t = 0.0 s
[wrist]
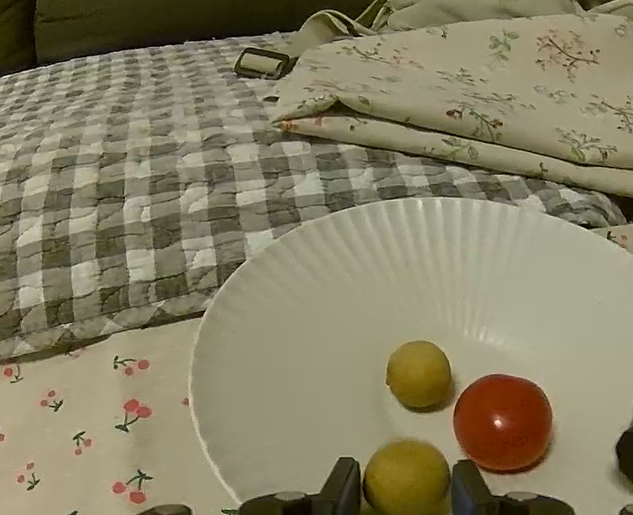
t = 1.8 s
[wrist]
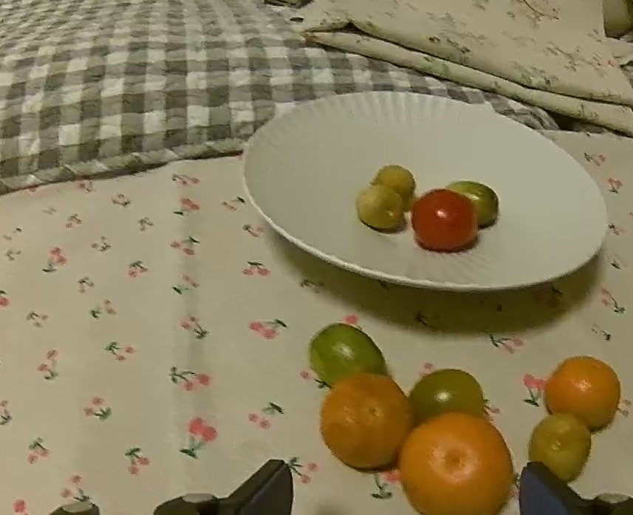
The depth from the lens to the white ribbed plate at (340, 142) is 36 centimetres.
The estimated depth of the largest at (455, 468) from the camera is 18 centimetres.
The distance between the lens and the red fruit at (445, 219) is 29 centimetres.
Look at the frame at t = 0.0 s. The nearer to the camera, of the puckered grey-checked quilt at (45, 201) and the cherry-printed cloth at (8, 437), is the cherry-printed cloth.
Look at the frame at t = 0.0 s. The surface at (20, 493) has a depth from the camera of 20 centimetres.
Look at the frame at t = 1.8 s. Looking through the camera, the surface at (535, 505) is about 11 centimetres away.
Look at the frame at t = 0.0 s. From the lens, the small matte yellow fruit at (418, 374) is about 21 centimetres away.
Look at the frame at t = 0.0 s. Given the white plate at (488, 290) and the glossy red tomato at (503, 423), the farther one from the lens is the white plate.
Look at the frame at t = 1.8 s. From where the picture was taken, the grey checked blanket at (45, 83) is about 37 centimetres away.
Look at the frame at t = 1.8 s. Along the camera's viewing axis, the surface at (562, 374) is 22 centimetres out.
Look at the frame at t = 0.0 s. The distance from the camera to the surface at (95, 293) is 27 centimetres.
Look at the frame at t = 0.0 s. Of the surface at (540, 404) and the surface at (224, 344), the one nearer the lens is the surface at (540, 404).
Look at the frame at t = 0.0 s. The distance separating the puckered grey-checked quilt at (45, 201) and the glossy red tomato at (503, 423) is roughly 26 centimetres.
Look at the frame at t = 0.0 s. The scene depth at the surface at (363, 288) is 26 centimetres.
